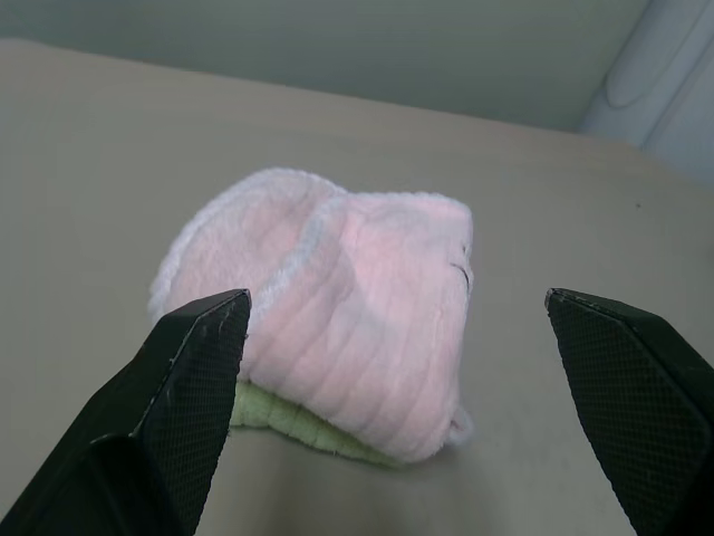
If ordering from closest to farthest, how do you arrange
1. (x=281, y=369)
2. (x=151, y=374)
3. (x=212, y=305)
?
(x=151, y=374)
(x=212, y=305)
(x=281, y=369)

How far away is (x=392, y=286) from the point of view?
0.20m

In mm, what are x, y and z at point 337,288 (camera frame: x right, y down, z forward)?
(-8, 8, 186)

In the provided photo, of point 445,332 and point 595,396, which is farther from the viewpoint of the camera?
point 445,332

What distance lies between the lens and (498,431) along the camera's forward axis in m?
0.25

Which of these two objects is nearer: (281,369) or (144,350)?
(144,350)

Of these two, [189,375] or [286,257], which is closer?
[189,375]

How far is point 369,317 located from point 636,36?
1.25 meters

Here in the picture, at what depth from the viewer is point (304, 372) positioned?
0.17 meters

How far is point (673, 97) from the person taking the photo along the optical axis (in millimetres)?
1023

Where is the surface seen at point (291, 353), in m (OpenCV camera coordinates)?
(-0.026, 0.033, 0.173)

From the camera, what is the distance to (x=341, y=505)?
19.1 centimetres

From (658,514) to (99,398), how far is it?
85 mm

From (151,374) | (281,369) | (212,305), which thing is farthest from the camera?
(281,369)

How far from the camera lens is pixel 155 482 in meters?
0.06

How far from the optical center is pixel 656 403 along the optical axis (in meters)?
0.07

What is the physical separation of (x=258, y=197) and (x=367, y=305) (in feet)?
0.24

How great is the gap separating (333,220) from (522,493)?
165mm

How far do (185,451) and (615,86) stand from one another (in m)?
1.35

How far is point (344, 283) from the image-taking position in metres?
0.19

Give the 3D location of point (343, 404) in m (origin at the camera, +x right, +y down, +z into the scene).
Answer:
(-0.006, 0.054, 0.177)

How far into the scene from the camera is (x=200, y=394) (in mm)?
74

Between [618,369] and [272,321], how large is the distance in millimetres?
123
